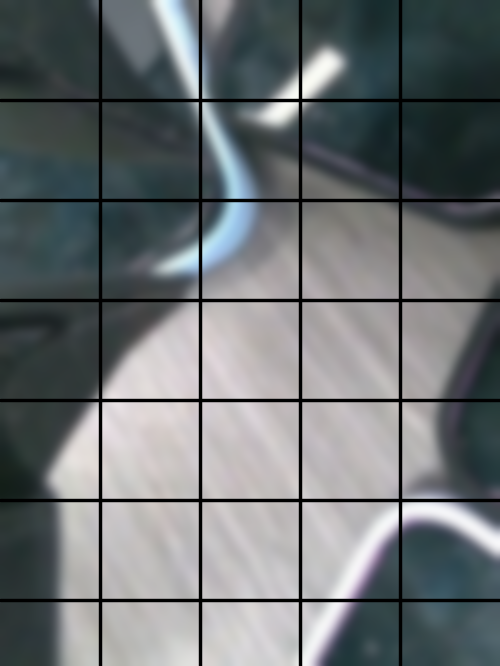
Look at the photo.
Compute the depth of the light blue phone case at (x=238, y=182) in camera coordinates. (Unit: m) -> 0.160 m
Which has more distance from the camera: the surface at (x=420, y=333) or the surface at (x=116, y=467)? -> the surface at (x=116, y=467)
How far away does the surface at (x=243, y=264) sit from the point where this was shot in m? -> 0.169 m
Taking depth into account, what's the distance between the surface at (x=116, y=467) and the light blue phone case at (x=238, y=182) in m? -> 0.074 m
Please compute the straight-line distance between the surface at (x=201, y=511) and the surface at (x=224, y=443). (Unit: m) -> 0.016 m
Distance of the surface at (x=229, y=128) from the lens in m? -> 0.163 m
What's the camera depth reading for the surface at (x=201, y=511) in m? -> 0.172 m
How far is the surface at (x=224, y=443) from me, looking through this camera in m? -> 0.170 m
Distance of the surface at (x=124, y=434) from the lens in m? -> 0.184 m
